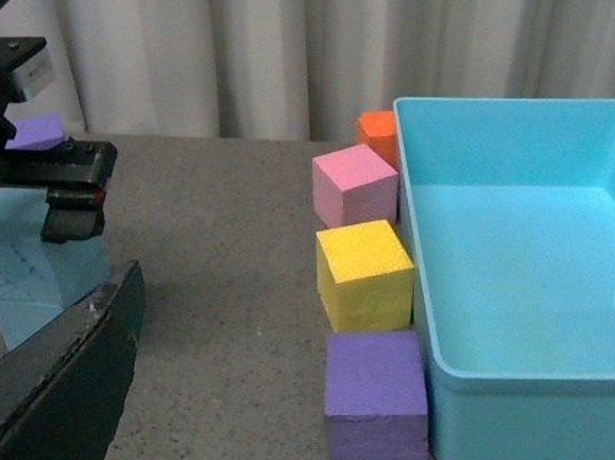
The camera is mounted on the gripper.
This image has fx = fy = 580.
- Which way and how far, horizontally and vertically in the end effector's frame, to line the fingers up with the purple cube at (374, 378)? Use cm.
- Shift 2.2cm right and 21.4cm down.
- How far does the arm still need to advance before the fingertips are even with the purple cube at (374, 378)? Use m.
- The purple cube at (374, 378): 0.146m.
